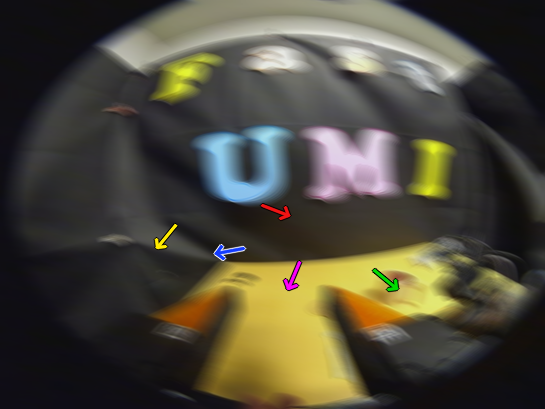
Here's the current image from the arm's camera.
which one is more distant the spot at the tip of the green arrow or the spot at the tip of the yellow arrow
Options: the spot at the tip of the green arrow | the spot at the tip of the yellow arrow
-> the spot at the tip of the yellow arrow
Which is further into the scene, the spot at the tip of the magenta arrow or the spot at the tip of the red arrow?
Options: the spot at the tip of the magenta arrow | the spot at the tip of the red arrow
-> the spot at the tip of the red arrow
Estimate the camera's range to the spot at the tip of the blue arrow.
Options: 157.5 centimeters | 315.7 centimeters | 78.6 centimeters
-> 78.6 centimeters
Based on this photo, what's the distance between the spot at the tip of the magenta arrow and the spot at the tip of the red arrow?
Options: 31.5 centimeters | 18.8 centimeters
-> 31.5 centimeters
